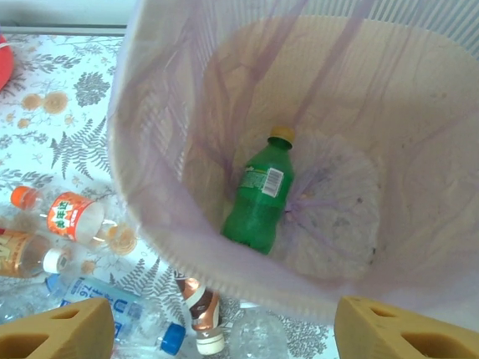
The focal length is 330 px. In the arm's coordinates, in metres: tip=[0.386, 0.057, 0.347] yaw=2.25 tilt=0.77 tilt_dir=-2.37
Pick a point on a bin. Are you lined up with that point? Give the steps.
Bin: at (140, 136)
Spot straight below the gripper: (248, 301)
Error right in the image ≈ -0.044 m
Error up in the image ≈ 0.081 m
Image right, in the arm's axes = (cos(yaw), sin(yaw)) = (cos(2.25), sin(2.25)) = (-0.628, 0.778)
Image up, in the arm's axes = (-sin(yaw), cos(yaw)) = (-0.778, -0.628)
Move = error right × image right + error up × image up = -0.044 × (-0.628, 0.778) + 0.081 × (-0.778, -0.628) = (-0.035, -0.085) m
New position = tip + move = (0.386, 0.057) + (-0.035, -0.085) = (0.351, -0.028) m
Distance to move = √((-0.035)² + (-0.085)²) = 0.092 m
Lined up (within 0.02 m)? 0.092 ≥ 0.02, so no
